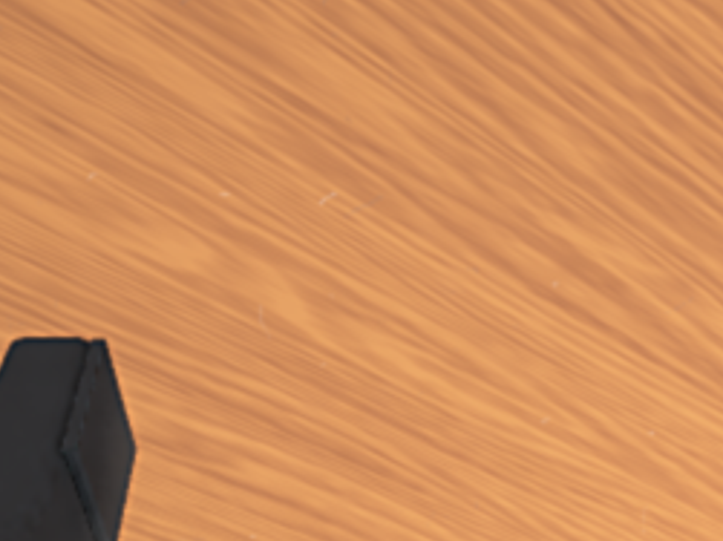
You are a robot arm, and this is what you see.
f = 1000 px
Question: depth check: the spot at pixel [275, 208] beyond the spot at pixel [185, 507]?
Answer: no

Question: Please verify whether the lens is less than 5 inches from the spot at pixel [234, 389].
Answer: no

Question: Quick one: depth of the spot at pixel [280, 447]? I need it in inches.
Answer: 12.7 inches

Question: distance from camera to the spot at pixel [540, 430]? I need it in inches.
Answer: 12.3 inches

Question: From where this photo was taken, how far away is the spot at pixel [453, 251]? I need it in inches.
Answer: 10.4 inches

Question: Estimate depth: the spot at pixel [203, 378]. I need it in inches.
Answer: 11.9 inches

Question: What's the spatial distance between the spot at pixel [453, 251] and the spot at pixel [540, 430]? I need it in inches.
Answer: 3.2 inches

